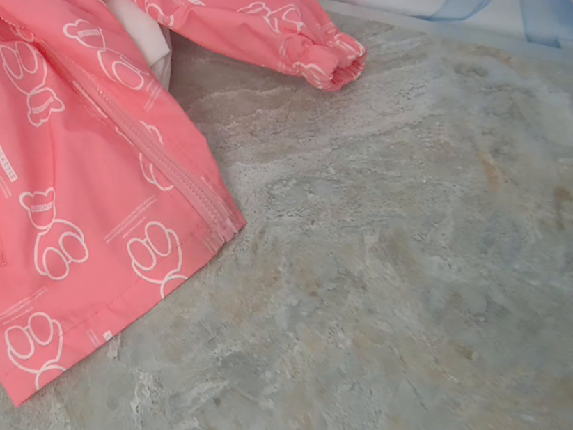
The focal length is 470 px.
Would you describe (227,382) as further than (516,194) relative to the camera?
No

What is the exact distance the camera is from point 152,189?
0.327 metres

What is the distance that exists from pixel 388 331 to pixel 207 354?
0.382 ft

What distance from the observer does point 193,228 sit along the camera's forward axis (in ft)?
1.064

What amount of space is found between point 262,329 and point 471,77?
0.244 meters

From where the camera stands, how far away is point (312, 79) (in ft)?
1.245

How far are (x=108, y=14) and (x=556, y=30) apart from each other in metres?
0.348

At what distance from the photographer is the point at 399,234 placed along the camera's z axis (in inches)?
14.03

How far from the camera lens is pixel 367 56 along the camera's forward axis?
0.424 metres

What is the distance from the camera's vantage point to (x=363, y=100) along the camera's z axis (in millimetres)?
406

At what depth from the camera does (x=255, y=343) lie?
316 millimetres

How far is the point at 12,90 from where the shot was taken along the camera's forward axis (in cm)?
29.8

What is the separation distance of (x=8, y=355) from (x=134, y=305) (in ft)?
0.307

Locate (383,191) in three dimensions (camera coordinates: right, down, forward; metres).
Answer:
(0.063, -0.015, 0.371)

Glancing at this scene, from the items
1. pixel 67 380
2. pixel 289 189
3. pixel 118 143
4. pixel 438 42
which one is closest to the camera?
pixel 67 380

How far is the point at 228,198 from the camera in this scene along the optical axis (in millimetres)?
341

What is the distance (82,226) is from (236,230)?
4.36 inches

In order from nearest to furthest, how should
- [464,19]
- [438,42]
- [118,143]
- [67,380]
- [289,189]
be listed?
[67,380] → [118,143] → [289,189] → [438,42] → [464,19]

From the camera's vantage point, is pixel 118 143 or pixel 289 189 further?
pixel 289 189

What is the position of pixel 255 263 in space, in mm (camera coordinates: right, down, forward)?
(-24, 33, 341)

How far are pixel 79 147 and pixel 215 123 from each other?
121 mm

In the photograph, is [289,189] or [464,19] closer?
[289,189]

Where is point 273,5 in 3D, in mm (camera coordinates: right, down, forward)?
(-15, -148, 377)
